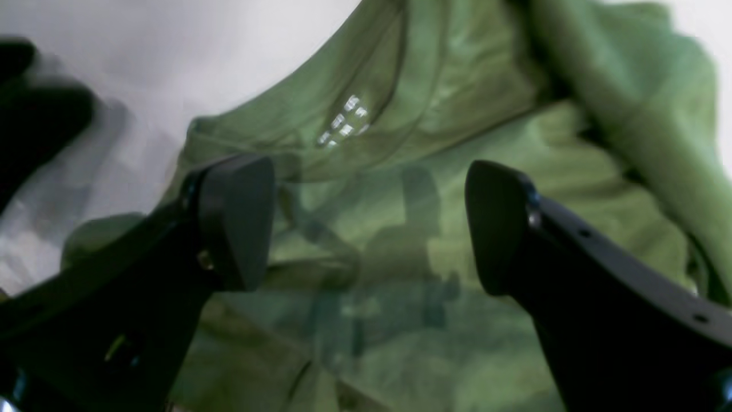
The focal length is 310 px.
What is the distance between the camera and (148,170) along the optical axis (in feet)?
0.63

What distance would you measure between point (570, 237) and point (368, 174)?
0.14 m

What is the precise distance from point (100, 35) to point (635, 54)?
30.2 cm

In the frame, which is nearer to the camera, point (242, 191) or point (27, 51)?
point (242, 191)

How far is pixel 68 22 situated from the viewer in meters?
0.18

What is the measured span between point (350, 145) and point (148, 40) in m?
0.13

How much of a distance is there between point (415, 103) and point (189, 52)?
134 millimetres

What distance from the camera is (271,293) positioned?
17.2cm

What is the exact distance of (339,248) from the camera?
6.96 inches

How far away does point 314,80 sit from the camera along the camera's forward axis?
0.18 metres

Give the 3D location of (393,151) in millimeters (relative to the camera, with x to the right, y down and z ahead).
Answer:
(16, -33, 193)

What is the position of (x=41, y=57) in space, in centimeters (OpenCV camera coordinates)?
(-19.0, -8.7, 17.9)

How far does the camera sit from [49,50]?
0.585 feet

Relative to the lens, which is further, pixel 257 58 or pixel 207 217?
pixel 257 58

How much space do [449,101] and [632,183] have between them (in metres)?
0.13

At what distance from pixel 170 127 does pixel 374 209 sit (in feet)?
0.43

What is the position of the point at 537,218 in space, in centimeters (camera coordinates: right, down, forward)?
(3.8, 0.3, 7.0)

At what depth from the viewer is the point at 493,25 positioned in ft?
0.59

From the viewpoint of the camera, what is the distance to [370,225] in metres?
0.19

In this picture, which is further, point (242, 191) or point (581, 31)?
point (581, 31)

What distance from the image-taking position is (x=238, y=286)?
8.3 cm
